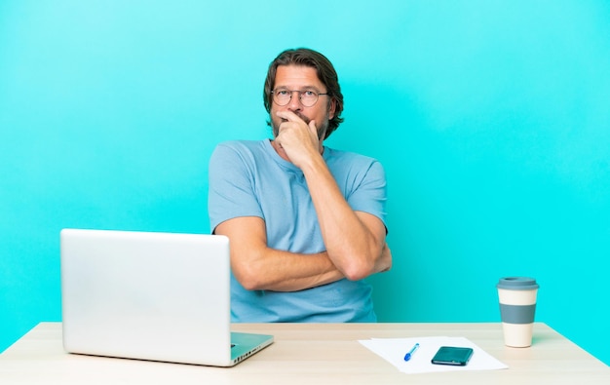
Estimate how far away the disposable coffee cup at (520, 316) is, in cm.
157.5
